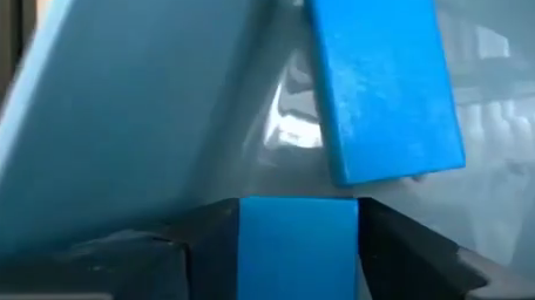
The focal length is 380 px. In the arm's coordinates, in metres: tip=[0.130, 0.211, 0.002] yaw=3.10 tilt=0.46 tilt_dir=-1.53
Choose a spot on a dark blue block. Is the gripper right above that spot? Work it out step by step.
Dark blue block: at (297, 273)
Going straight down, the gripper lands at: (298, 216)
Error right in the picture ~ -0.001 m
Error up in the picture ~ -0.014 m
Picture right, in the arm's axes = (cos(yaw), sin(yaw)) = (cos(3.10), sin(3.10)) = (-0.999, 0.042)
Picture up, in the arm's axes = (-sin(yaw), cos(yaw)) = (-0.042, -0.999)
Move = error right * picture right + error up * picture up = -0.001 * (-0.999, 0.042) + (-0.014) * (-0.042, -0.999) = (0.002, 0.014) m
Goal = tip + move = (0.130, 0.211) + (0.002, 0.014) = (0.132, 0.225) m
Length of the move = sqrt(0.002**2 + 0.014**2) = 0.014 m
Lined up (within 0.02 m)? 0.014 < 0.02, so yes
